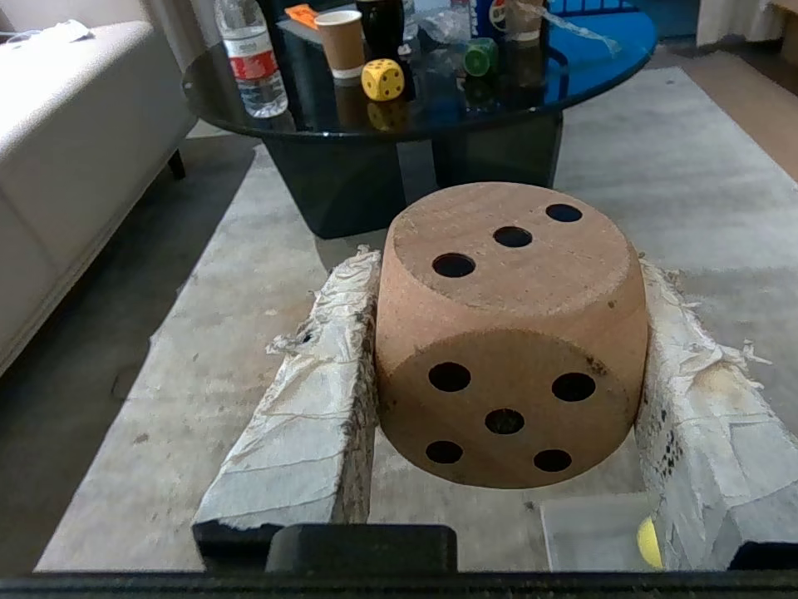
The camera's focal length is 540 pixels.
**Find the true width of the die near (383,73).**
67 millimeters

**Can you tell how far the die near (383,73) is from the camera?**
821 millimeters

